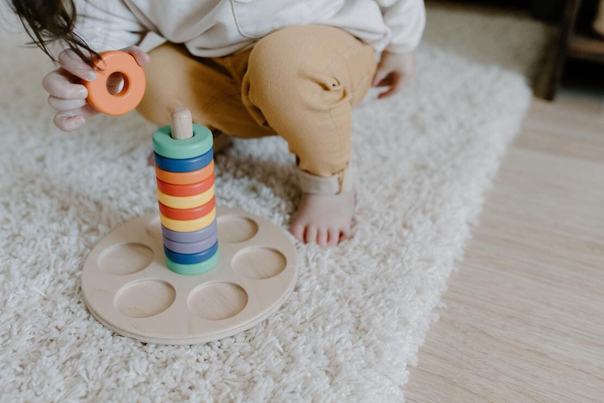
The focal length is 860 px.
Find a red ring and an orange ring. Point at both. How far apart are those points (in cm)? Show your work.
Red ring: at (188, 211), depth: about 80.6 cm
Orange ring: at (128, 89), depth: about 79.9 cm
Gap in the image plane: about 12.6 cm
Depth gap = 80.6 - 79.9 = 0.7 cm
Distance = sqrt(gap in the image plane^2 + depth gap^2) = sqrt(12.6^2 + 0.7^2) = 12.6 cm
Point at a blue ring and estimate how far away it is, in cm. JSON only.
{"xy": [183, 162], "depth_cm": 77.8}
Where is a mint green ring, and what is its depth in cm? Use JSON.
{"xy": [183, 145], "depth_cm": 77.3}
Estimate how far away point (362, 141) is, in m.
1.115
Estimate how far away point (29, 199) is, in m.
0.953
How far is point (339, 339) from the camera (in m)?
0.792
